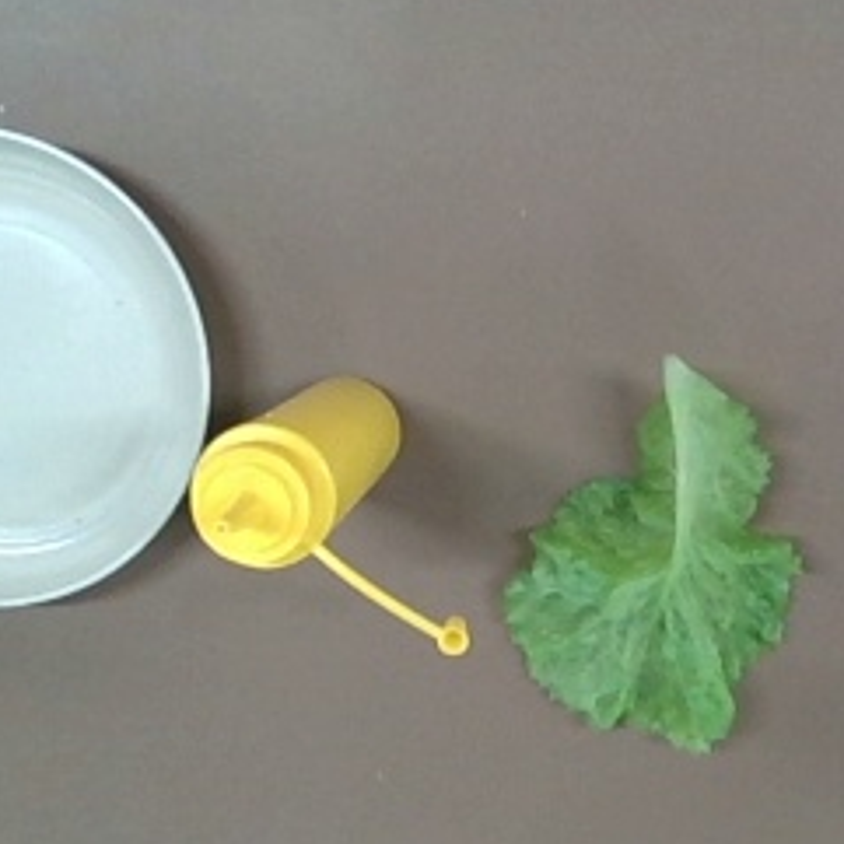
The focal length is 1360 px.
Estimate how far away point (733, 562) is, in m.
0.560
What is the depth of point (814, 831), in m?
0.597
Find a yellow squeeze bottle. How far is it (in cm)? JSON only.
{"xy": [292, 471], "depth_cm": 42.6}
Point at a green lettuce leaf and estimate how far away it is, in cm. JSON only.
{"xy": [649, 597], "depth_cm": 56.2}
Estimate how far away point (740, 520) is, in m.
0.551
